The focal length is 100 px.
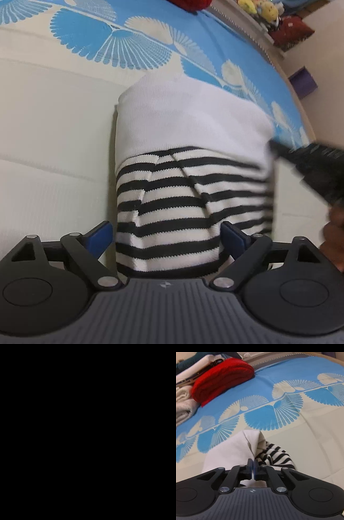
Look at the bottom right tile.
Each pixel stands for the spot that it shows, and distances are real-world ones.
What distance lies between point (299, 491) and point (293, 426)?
25.3 cm

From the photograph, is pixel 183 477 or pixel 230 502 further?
pixel 183 477

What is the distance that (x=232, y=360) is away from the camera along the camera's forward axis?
61.4 cm

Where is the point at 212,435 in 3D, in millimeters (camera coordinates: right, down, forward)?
(-225, -5, 426)

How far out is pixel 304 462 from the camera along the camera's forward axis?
0.690 ft

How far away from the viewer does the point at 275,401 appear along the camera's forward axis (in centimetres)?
40.0

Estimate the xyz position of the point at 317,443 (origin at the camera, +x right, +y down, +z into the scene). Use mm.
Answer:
(152, 19, 224)

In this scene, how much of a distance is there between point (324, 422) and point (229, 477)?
0.30 meters

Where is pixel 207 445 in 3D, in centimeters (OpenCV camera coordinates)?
(-23.7, 4.4, 39.4)

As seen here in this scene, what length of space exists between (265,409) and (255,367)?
0.82 m

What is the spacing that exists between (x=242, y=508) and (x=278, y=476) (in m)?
0.04

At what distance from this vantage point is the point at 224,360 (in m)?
0.62

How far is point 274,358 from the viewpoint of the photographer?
3.038 feet

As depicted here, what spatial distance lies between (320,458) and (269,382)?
1.710 ft

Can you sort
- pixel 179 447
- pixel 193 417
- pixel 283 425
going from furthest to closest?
pixel 193 417 > pixel 179 447 > pixel 283 425

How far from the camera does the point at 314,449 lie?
0.716 ft

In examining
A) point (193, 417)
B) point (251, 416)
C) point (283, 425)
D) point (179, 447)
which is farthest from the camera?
point (193, 417)

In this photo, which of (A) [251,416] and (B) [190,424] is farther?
(B) [190,424]

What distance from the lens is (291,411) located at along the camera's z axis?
1.074 feet

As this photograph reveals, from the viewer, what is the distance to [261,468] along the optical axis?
97 millimetres

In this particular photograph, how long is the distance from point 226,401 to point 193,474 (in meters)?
0.49

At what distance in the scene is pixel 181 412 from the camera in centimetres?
70.4

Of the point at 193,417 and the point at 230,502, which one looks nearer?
the point at 230,502
